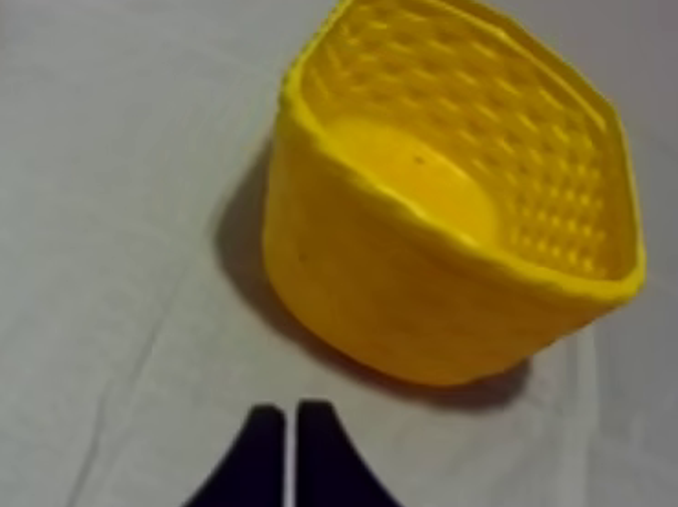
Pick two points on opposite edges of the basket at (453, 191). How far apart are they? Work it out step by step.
Real size: about 15.7 cm
Edges: (284, 81), (598, 316)
Size in the image = sqrt((598 - 284)^2 + (316 - 81)^2) = 392 px
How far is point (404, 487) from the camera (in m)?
0.30
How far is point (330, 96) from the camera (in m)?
0.41
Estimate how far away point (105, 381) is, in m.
0.28
